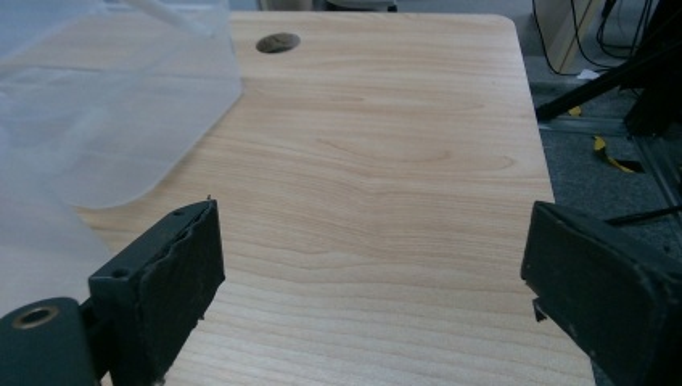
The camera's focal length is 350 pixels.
| the spot at 213,333 to the spot at 349,71 straight line (meters) | 0.260 |
| the spot at 349,71 behind the spot at 481,229 (depth) (meters) | 0.133 |
| true distance the spot at 671,176 to the spot at 481,229 (meters) | 1.186 |
| depth order the spot at 510,197 vs the spot at 579,97 - farther | spot at 579,97 |
| the spot at 671,176 camera range (meters) | 1.005 |
| the spot at 510,197 distance from the spot at 579,97 (meters) | 1.148 |
| the spot at 213,333 depth (meters) | 0.177 |
